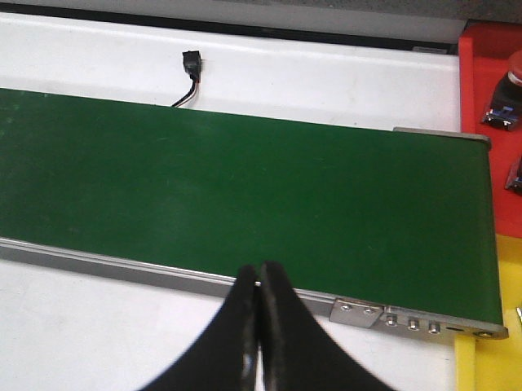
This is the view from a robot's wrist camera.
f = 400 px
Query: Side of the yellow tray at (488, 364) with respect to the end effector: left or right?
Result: right
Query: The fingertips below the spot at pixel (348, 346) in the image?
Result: no
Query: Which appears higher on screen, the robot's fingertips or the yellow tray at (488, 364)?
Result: the robot's fingertips
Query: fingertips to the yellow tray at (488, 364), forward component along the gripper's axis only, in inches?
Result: 5.9 inches
